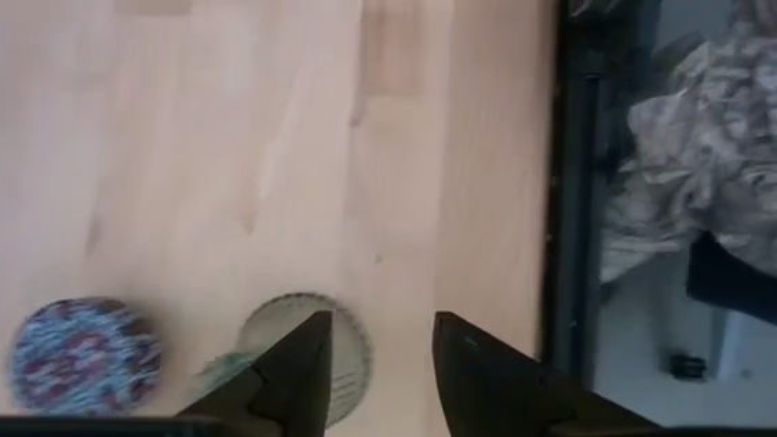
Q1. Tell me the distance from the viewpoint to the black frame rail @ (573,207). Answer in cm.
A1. 20.8 cm

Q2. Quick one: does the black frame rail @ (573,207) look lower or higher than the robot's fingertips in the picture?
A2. higher

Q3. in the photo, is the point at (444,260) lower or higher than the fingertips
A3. higher

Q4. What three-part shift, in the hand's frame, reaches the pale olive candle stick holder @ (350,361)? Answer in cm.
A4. left: 0.5 cm, down: 7.2 cm, forward: 9.5 cm

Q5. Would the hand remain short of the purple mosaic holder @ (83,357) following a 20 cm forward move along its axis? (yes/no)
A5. no

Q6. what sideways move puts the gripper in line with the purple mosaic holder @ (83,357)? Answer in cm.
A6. left: 12.3 cm

